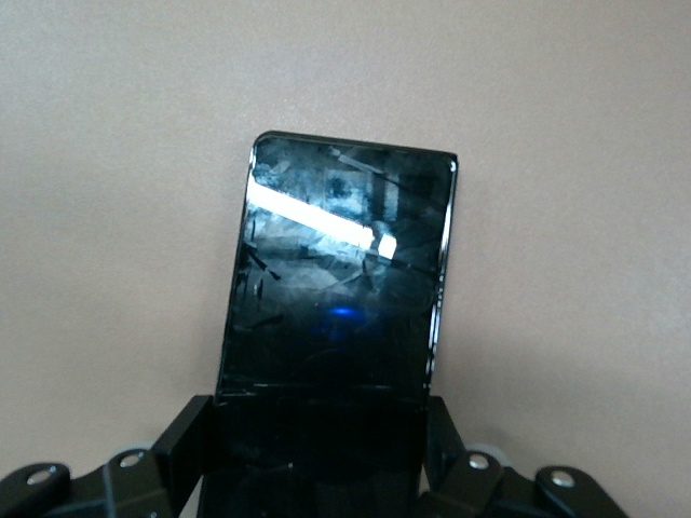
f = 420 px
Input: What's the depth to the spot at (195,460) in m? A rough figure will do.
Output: about 0.13 meters
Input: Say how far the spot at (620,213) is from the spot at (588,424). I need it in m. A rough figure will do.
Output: about 0.08 meters
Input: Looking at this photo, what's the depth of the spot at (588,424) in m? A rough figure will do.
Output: about 0.15 meters
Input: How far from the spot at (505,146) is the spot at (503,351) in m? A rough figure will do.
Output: about 0.08 meters
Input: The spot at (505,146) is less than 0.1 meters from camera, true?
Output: no
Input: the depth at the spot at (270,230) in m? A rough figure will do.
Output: about 0.14 meters
